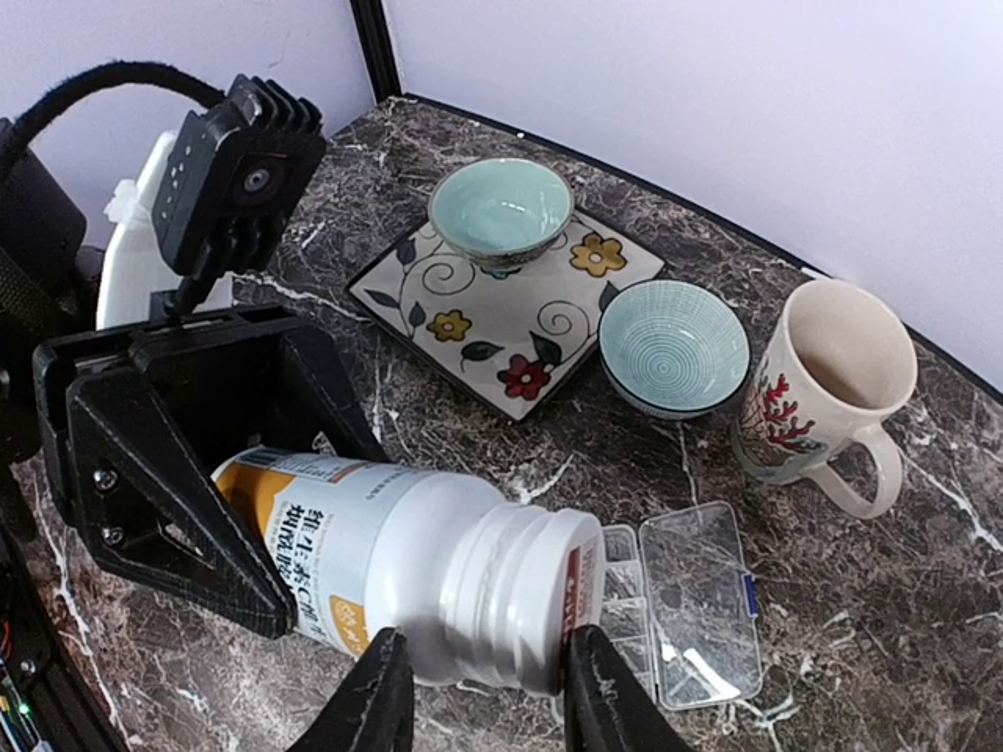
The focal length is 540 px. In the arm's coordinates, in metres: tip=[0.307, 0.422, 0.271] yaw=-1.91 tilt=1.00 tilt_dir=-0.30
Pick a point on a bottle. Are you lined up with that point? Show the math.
Bottle: pixel (486, 580)
Going straight down, the gripper lands at: (488, 649)
Offset right in the picture ≈ 0.001 m
Offset up in the picture ≈ 0.012 m
Picture right, in the arm's axes = (cos(yaw), sin(yaw)) = (cos(-1.91), sin(-1.91)) = (-0.333, -0.943)
Picture up, in the arm's axes = (-sin(yaw), cos(yaw)) = (0.943, -0.333)
Move = offset right * picture right + offset up * picture up = 0.001 * (-0.333, -0.943) + 0.012 * (0.943, -0.333) = (0.011, -0.005) m
Goal = tip + move = (0.307, 0.422) + (0.011, -0.005) = (0.318, 0.417) m
Length of the move = sqrt(0.011^2 + (-0.005)^2) = 0.012 m
Lined up (within 0.02 m)? 0.012 < 0.02, so yes
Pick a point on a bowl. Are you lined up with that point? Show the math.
Bowl: pixel (499, 212)
Going straight down, the gripper lands at: (488, 649)
Offset right in the picture ≈ -0.003 m
Offset up in the picture ≈ 0.358 m
Picture right, in the arm's axes = (cos(yaw), sin(yaw)) = (cos(-1.91), sin(-1.91)) = (-0.333, -0.943)
Picture up, in the arm's axes = (-sin(yaw), cos(yaw)) = (0.943, -0.333)
Move = offset right * picture right + offset up * picture up = -0.003 * (-0.333, -0.943) + 0.358 * (0.943, -0.333) = (0.339, -0.116) m
Goal = tip + move = (0.307, 0.422) + (0.339, -0.116) = (0.646, 0.306) m
Length of the move = sqrt(0.339^2 + (-0.116)^2) = 0.358 m
Lined up (within 0.02 m)? 0.358 >= 0.02, so no
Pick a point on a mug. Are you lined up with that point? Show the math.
Mug: pixel (837, 367)
Going straight down, the gripper lands at: (488, 649)
Offset right in the picture ≈ 0.225 m
Offset up in the picture ≈ 0.162 m
Picture right, in the arm's axes = (cos(yaw), sin(yaw)) = (cos(-1.91), sin(-1.91)) = (-0.333, -0.943)
Picture up, in the arm's axes = (-sin(yaw), cos(yaw)) = (0.943, -0.333)
Move = offset right * picture right + offset up * picture up = 0.225 * (-0.333, -0.943) + 0.162 * (0.943, -0.333) = (0.078, -0.266) m
Goal = tip + move = (0.307, 0.422) + (0.078, -0.266) = (0.385, 0.156) m
Length of the move = sqrt(0.078^2 + (-0.266)^2) = 0.277 m
Lined up (within 0.02 m)? 0.277 >= 0.02, so no
